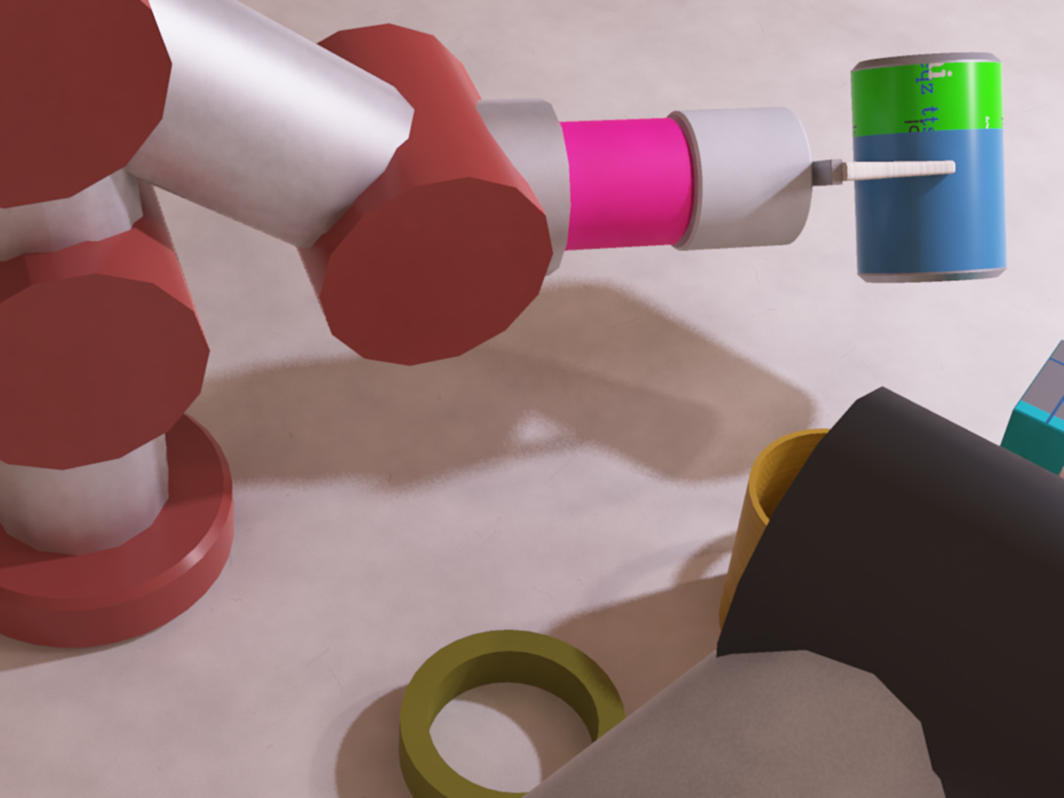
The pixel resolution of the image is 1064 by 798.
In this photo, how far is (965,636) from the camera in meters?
0.387

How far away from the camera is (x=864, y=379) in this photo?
1060 mm

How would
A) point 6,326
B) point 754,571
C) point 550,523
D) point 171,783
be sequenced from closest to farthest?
point 754,571, point 6,326, point 171,783, point 550,523

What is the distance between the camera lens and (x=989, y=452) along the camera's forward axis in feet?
1.363

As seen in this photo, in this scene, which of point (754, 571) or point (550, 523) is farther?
point (550, 523)

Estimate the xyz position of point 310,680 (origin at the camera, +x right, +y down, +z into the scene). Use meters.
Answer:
(-0.102, 0.130, 0.890)

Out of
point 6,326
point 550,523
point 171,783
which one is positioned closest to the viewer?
point 6,326

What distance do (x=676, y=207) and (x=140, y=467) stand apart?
0.900ft

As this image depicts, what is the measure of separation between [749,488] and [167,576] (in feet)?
0.884

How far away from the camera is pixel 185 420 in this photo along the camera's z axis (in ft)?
3.123

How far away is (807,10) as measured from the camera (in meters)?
1.315

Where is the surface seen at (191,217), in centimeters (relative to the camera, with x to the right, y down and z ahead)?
(-19.7, -10.5, 111.4)

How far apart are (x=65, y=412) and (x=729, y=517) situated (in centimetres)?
35.1

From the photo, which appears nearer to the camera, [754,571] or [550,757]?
[754,571]

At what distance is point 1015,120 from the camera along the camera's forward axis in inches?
48.91

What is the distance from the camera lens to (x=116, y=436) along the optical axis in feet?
2.681

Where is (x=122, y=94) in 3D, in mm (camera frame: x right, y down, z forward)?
(-148, -110, 698)

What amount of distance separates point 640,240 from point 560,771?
51.6 cm

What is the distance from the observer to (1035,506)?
39.9 centimetres

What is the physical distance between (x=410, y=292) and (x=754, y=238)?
0.580ft

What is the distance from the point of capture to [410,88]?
0.862 m

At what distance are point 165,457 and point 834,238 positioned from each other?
444mm

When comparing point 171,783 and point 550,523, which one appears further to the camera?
point 550,523
